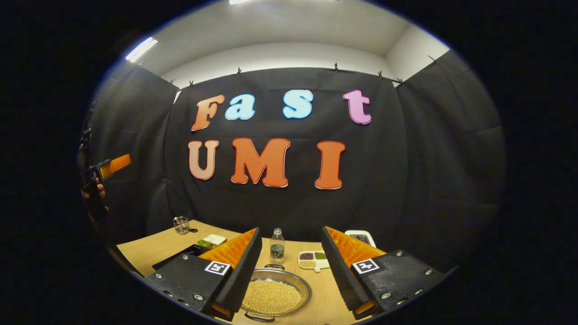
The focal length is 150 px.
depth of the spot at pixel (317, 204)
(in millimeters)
764 mm, roughly.
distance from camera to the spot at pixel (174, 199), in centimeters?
Somewhere near 87.2 cm.
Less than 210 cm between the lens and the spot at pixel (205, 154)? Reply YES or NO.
YES
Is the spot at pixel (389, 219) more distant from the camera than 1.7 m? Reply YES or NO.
NO
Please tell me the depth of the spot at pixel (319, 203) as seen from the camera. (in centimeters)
The spot at pixel (319, 203) sits about 76.1 cm away.
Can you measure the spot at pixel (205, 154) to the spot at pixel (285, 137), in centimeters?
Around 52.8 cm, point to point.
